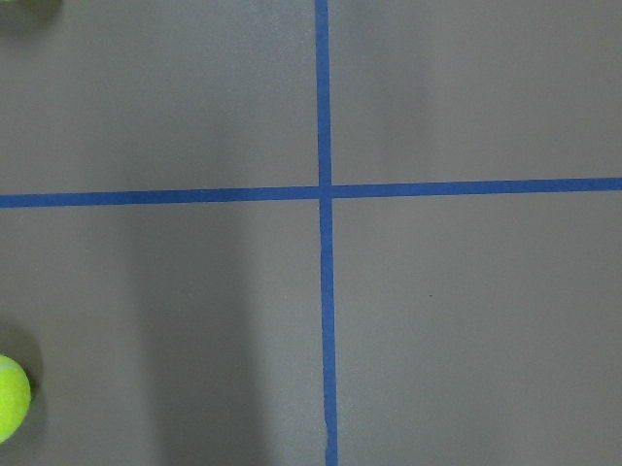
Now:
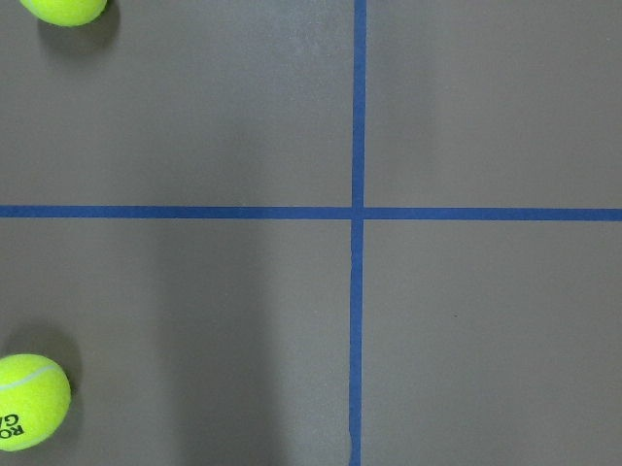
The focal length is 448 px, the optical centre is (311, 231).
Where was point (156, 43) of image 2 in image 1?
[104, 17]
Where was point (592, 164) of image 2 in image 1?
[568, 132]
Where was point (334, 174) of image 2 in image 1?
[300, 151]
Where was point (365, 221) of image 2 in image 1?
[334, 200]
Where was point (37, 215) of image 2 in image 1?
out of view
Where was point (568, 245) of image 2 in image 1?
[545, 217]
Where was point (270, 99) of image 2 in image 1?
[229, 74]
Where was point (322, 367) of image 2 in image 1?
[294, 353]
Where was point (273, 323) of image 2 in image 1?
[242, 310]
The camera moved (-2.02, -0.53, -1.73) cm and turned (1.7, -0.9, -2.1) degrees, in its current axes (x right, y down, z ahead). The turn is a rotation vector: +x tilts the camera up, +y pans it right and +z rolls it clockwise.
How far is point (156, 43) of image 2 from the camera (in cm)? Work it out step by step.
Match in image 1: (104, 17)
Lens distortion: small
With the camera's turn undone = (104, 17) rotated by (-1.7, 0.9, 2.1) degrees = (123, 27)
Disparity in x = 123 - 156 = -33 px
Pixels from centre = 123 - 311 = -188 px
Depth = (focal length * move right - pixels from centre * move ahead) / disparity = (448 * (-2.02) - (-188) * (-1.73)) / (-33) = (-904.96 - 325.24) / (-33) = -1230.2 / (-33) = 37.3 cm
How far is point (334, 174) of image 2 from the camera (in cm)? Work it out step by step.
Match in image 1: (300, 151)
Lens distortion: small
With the camera's turn undone = (300, 151) rotated by (-1.7, 0.9, 2.1) degrees = (310, 164)
Disparity in x = 310 - 334 = -24 px
Pixels from centre = 310 - 311 = -1 px
Depth = (focal length * move right - pixels from centre * move ahead) / disparity = (448 * (-2.02) - (-1) * (-1.73)) / (-24) = (-904.96 - 1.73) / (-24) = -906.69 / (-24) = 37.8 cm
